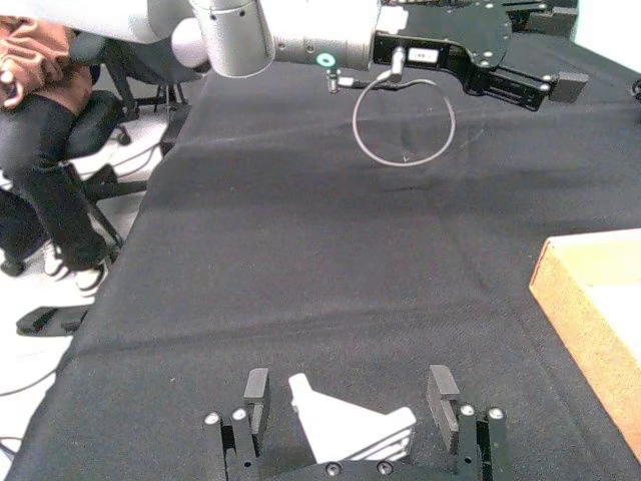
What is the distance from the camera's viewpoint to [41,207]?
1106mm

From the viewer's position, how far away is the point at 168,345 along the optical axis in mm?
232

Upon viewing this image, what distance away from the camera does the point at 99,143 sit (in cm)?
119.4

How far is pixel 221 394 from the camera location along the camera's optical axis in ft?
0.676

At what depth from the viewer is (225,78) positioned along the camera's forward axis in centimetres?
58.8

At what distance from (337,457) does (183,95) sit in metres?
2.547

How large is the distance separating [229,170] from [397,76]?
0.595 ft

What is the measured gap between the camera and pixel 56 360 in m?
1.101

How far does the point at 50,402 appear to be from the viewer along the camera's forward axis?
0.209m

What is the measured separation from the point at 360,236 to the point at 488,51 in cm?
15.8

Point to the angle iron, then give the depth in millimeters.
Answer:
[351, 426], 154 millimeters

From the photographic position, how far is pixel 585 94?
0.475 meters

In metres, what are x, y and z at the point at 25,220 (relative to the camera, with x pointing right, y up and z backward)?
(-0.958, 0.067, -1.274)

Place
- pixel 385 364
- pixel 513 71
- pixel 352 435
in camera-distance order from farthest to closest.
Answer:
1. pixel 513 71
2. pixel 385 364
3. pixel 352 435

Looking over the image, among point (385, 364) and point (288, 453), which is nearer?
point (288, 453)

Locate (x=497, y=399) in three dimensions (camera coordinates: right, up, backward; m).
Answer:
(0.089, -0.079, -0.196)

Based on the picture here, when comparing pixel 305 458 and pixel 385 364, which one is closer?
pixel 305 458

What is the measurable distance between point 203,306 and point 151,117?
2.348 m
